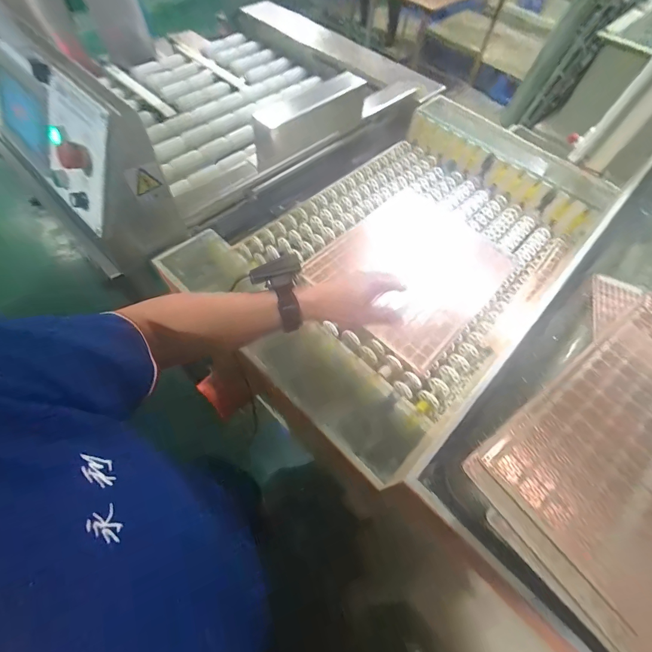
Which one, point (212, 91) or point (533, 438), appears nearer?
point (533, 438)

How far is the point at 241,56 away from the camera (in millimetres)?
1150

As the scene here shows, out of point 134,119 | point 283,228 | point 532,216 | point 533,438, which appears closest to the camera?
point 533,438

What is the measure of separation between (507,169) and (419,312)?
0.509 metres

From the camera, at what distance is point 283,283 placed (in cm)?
46.0

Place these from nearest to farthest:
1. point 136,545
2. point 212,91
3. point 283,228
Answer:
1. point 136,545
2. point 283,228
3. point 212,91

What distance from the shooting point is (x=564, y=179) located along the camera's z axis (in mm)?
882

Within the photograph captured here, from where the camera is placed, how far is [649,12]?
5.021ft

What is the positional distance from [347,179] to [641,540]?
858 millimetres

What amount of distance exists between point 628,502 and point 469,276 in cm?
51.9

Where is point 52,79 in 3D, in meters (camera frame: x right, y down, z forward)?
(-0.418, -0.377, 0.513)

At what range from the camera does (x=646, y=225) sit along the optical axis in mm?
730

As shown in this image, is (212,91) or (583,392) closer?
(583,392)

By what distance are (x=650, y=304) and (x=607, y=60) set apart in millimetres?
1737

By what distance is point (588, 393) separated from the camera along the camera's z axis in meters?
0.374

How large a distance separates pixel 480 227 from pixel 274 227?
0.498 m

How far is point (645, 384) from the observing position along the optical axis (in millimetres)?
393

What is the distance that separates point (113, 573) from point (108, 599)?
0.032 metres

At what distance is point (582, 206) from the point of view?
798 mm

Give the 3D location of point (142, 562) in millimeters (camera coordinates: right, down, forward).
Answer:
(-292, 377, 535)

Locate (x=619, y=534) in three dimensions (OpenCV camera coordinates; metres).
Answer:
(0.250, 0.177, 0.286)

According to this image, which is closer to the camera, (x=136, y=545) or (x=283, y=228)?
(x=136, y=545)

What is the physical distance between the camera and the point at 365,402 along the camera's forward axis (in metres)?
0.532
